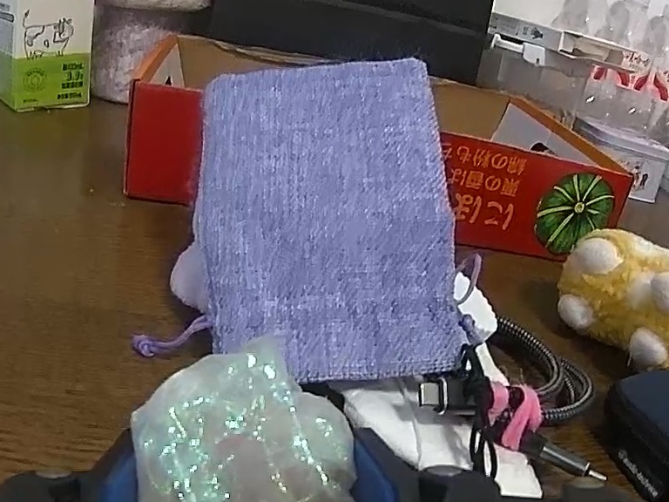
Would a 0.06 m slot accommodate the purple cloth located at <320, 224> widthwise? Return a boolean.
False
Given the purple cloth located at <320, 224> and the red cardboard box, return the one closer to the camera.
The purple cloth
